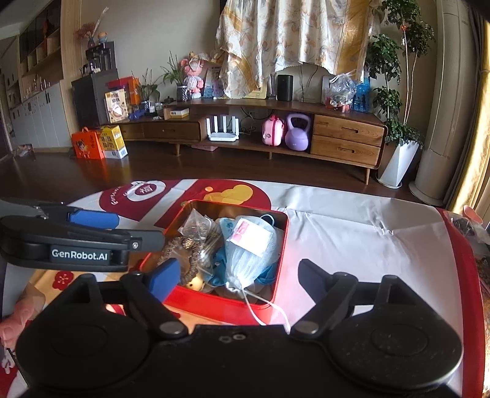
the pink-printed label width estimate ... 4.8cm
